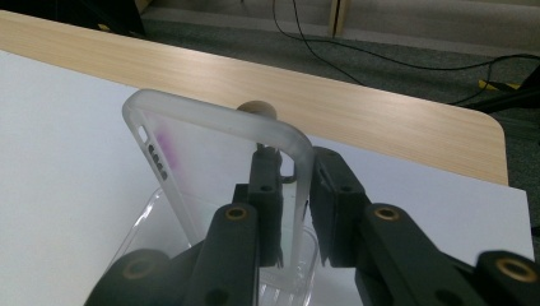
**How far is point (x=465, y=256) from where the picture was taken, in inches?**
7.8

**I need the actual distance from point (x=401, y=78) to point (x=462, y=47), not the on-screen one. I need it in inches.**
15.5

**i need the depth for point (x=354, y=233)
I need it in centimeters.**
7.7

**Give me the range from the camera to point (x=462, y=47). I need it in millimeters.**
1360

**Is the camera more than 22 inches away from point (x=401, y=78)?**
Yep.

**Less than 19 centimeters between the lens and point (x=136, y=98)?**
Yep.

